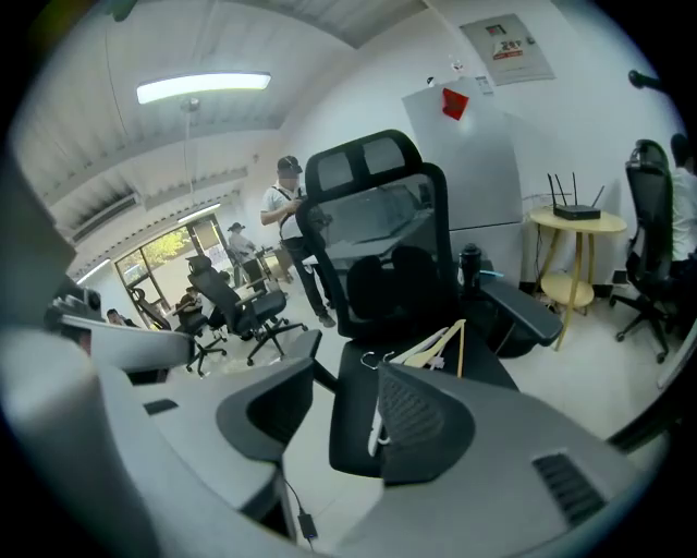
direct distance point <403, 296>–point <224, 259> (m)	5.30
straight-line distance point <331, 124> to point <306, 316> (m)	2.32
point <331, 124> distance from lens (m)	1.53
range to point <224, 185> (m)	3.13
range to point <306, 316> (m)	1.90
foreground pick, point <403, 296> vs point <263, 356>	point <403, 296>
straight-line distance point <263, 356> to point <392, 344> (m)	1.45
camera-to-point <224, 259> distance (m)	4.20
